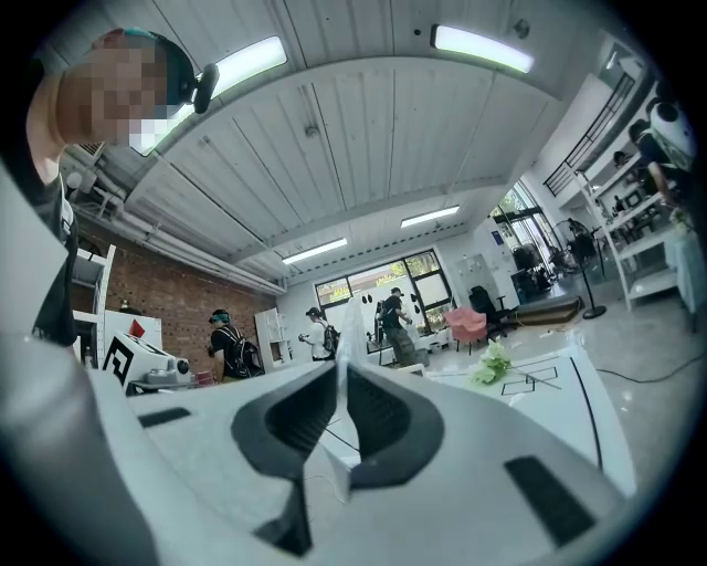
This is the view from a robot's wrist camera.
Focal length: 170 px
Q1. How much more distant from the viewpoint is the spot at pixel (380, 274) than the spot at pixel (460, 312) in centimeters?
A1. 126 cm

Q2. How much more distant from the viewpoint is the spot at pixel (491, 245) than the spot at pixel (267, 239) in centimeters?
A2. 82 cm

Q3. Distance of the spot at pixel (482, 153) from the lens in centimeters?
A3. 175 cm

Q4. How far is the spot at pixel (380, 274) from the spot at pixel (491, 245) in centimeters?
A4. 309 cm

Q5. If I'm looking through this camera, how far away is the spot at pixel (429, 238) in centimeters?
A5. 412 cm

Q6. Is the separation between the spot at pixel (275, 206) and the camera under 100 cm?
A6. nope

Q7. how far is the spot at pixel (482, 153) from the spot at pixel (429, 238) in real life
Answer in centimeters.
A7. 250 cm

